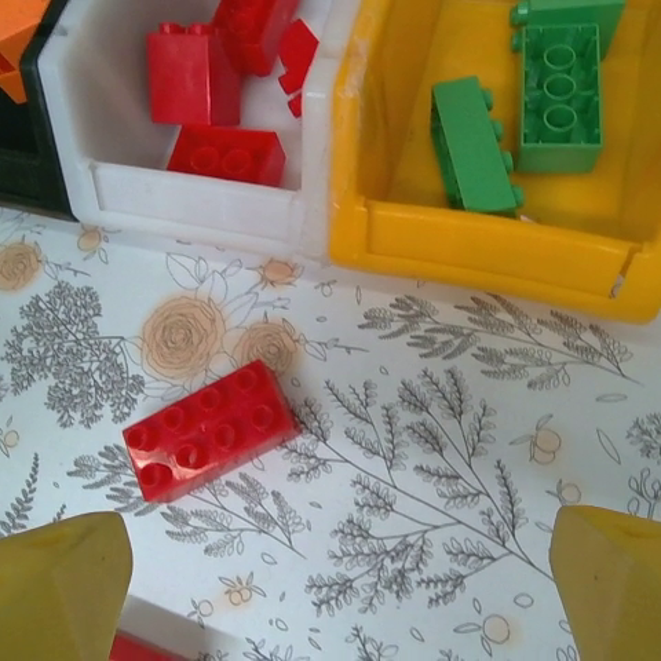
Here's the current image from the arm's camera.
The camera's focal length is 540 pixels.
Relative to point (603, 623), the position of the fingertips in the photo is higher.
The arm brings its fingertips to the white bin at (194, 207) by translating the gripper 0.058 metres left, 0.024 metres up and 0.153 metres forward.
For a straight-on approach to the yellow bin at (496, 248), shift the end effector 0.057 metres right and 0.017 metres up.
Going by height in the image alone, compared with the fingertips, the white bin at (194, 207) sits higher.
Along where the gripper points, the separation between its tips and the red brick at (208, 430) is 0.103 metres.
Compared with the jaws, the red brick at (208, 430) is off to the left.
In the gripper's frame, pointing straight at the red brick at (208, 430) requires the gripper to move down.
